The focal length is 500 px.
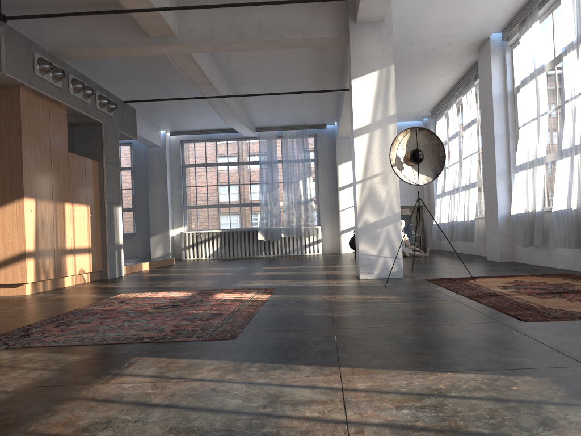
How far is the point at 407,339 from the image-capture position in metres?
2.93

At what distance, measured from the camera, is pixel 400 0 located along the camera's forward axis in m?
7.29

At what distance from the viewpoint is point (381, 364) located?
2419 millimetres

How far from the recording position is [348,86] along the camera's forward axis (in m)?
9.77

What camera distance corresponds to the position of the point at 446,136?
1316 centimetres

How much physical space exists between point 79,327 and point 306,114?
1106 cm

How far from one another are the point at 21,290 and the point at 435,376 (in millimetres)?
6125

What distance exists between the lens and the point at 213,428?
5.54ft

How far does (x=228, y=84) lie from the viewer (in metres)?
10.9

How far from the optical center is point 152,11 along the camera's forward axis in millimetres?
5882

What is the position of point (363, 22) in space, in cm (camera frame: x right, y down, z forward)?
(69, -280, 680)

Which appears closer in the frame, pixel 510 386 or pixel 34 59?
pixel 510 386

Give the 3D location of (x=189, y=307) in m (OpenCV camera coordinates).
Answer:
(-1.11, 0.72, 4.58)

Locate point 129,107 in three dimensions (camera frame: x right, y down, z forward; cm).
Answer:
(-363, -242, 999)

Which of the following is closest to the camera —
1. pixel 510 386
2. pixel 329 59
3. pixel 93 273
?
pixel 510 386

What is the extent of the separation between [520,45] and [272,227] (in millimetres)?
8855

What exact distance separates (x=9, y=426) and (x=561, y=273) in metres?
6.23

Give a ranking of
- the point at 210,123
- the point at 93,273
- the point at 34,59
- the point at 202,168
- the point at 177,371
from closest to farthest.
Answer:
the point at 177,371 < the point at 34,59 < the point at 93,273 < the point at 210,123 < the point at 202,168

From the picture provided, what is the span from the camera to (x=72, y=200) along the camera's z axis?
7.74 metres

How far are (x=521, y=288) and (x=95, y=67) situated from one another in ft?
27.9

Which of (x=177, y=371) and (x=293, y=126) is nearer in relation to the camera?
(x=177, y=371)

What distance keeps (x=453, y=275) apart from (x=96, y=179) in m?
6.07

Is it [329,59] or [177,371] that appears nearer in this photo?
[177,371]
